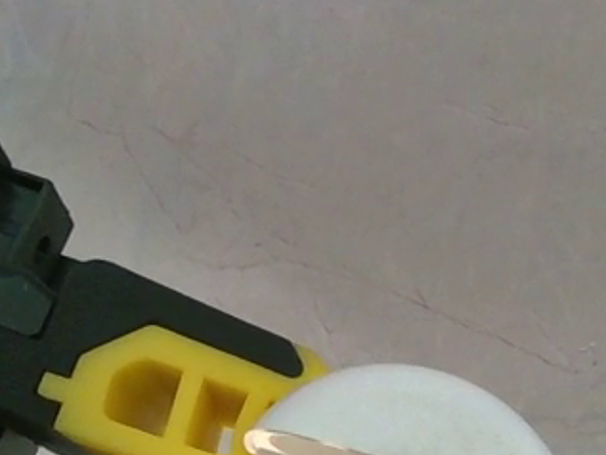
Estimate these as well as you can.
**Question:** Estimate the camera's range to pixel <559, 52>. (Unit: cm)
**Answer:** From the viewpoint of this photo, pixel <559, 52> is 30.4 cm away.

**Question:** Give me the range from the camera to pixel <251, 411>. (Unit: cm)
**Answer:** Pixel <251, 411> lies at roughly 11.4 cm from the camera.

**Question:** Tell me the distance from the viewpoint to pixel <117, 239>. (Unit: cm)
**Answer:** Pixel <117, 239> lies at roughly 34.3 cm from the camera.

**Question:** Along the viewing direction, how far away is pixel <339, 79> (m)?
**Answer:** Seen from the camera, pixel <339, 79> lies at a depth of 0.332 m.

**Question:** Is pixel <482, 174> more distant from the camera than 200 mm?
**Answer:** Yes.

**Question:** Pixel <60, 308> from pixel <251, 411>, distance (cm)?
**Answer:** The Euclidean distance from pixel <60, 308> to pixel <251, 411> measures 3.2 cm.

